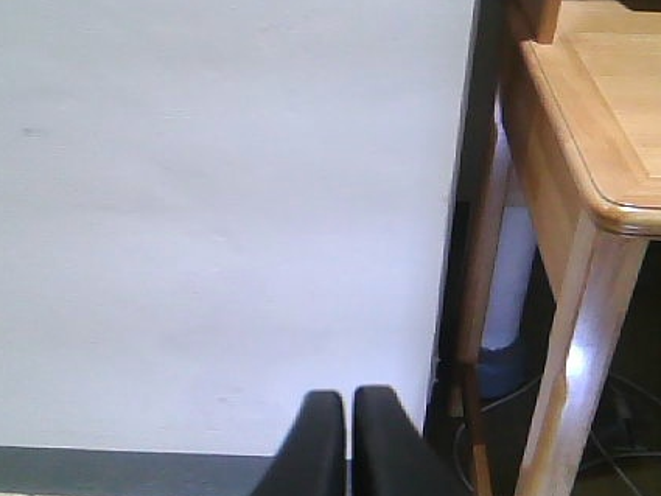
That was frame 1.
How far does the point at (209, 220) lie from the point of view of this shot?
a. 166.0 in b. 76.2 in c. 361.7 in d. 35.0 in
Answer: d
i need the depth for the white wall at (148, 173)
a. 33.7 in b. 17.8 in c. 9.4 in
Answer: a
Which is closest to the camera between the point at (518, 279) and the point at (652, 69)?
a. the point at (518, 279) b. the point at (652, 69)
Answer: b
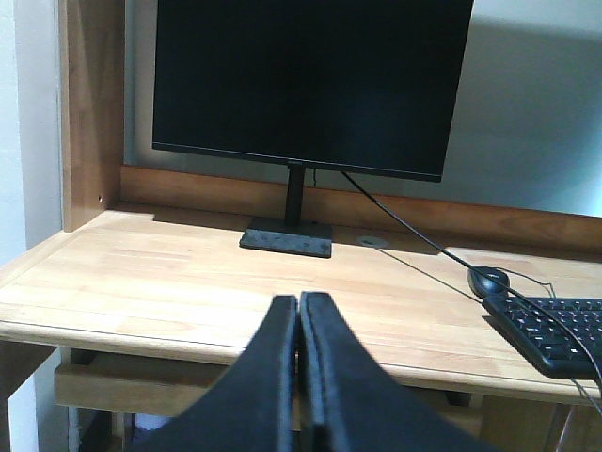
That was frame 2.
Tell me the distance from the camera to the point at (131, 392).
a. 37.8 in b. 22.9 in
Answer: b
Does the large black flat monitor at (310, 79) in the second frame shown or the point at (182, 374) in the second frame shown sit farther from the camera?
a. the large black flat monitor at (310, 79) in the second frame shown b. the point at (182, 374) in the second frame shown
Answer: a
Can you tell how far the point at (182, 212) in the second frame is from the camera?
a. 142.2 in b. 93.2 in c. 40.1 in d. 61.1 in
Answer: c
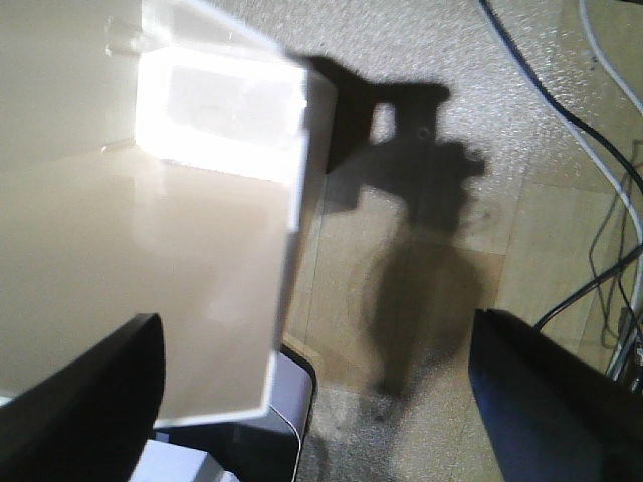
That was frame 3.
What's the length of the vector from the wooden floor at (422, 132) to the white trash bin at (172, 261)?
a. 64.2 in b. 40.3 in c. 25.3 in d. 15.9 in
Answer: d
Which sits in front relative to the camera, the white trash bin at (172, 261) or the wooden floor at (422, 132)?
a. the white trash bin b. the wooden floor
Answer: a
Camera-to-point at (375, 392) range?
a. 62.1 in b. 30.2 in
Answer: b
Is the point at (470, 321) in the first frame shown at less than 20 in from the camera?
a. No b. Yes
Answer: a
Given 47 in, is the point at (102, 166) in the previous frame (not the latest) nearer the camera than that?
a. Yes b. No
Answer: a
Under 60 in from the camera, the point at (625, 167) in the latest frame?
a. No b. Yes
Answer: b
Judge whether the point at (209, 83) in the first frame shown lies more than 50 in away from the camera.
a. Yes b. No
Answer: b
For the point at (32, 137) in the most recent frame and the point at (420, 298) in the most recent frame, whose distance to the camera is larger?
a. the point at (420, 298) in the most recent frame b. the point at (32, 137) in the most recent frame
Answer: a
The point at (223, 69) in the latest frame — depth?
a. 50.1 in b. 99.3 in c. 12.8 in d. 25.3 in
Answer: d
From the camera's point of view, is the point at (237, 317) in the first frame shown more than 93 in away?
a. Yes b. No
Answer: b
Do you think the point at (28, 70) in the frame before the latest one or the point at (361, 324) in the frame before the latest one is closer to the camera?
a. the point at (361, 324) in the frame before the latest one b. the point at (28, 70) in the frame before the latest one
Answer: a
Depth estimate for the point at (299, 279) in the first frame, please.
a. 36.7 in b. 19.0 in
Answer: a
